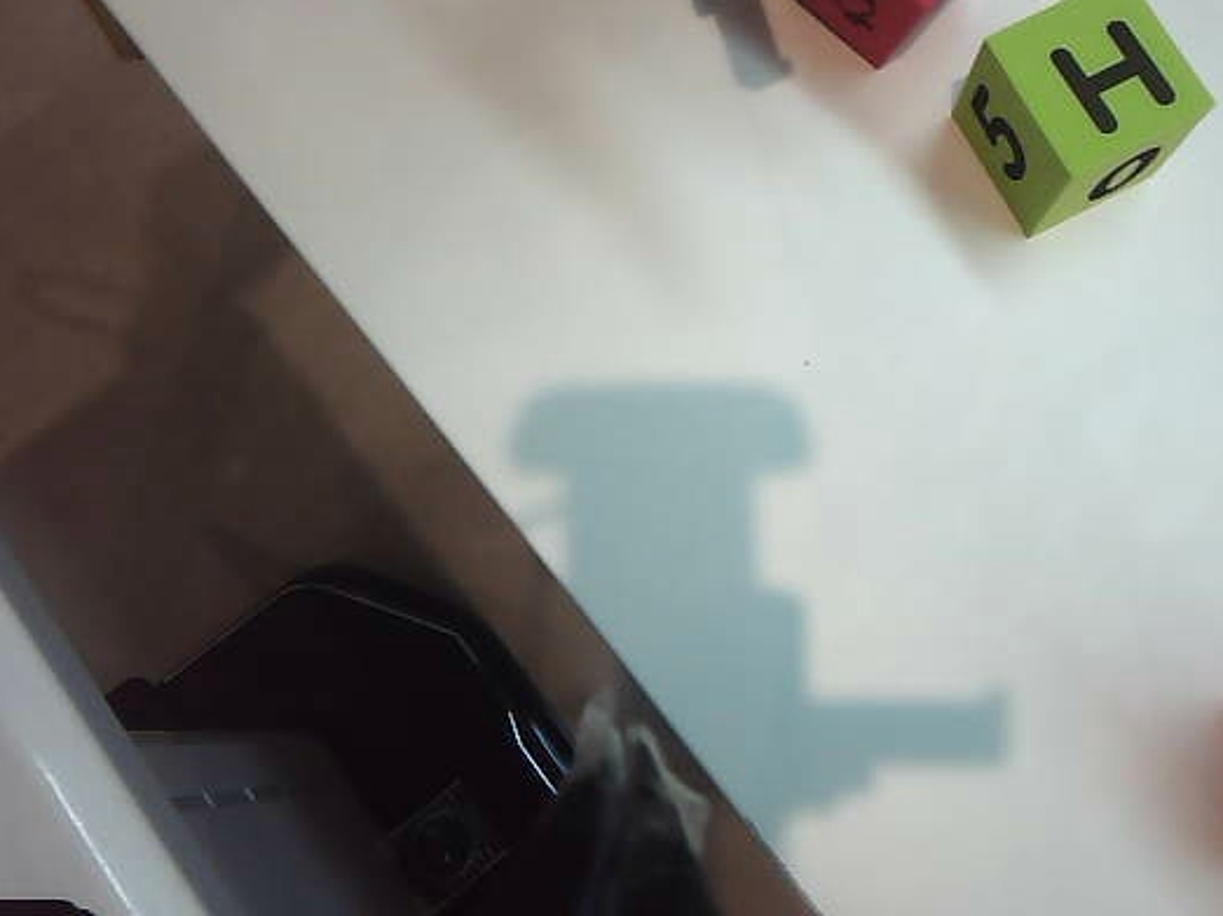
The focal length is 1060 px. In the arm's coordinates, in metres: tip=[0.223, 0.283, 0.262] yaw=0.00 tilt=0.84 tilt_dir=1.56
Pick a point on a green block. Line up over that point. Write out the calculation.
Green block: pixel (1078, 97)
Where the gripper would land: (689, 698)
Offset right in the picture: about 0.112 m
Offset up in the picture: about 0.172 m
Picture right, in the arm's axes = (cos(yaw), sin(yaw)) = (cos(0.00), sin(0.00)) = (1.000, 0.000)
Picture up, in the arm's axes = (-sin(yaw), cos(yaw)) = (0.000, 1.000)
Move = offset right * picture right + offset up * picture up = 0.112 * (1.000, 0.000) + 0.172 * (0.000, 1.000) = (0.112, 0.172) m
Target = tip + move = (0.223, 0.283) + (0.112, 0.172) = (0.335, 0.455) m
Distance to move = sqrt(0.112^2 + 0.172^2) = 0.205 m
Already lined up (within 0.02 m)? 0.205 >= 0.02, so no
